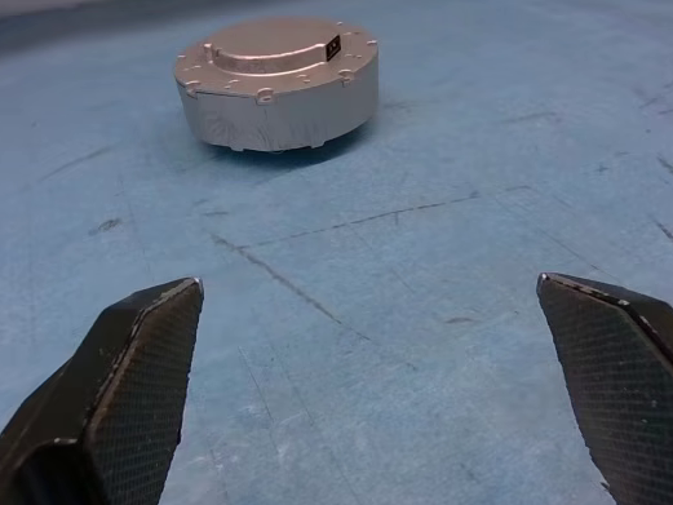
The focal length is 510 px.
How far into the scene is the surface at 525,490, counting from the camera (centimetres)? 11.4
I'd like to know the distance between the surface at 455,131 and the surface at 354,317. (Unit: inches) 5.0
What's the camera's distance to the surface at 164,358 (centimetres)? 8.3
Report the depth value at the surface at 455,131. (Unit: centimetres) 24.5
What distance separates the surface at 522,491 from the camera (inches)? 4.5
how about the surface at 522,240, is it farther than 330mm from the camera no
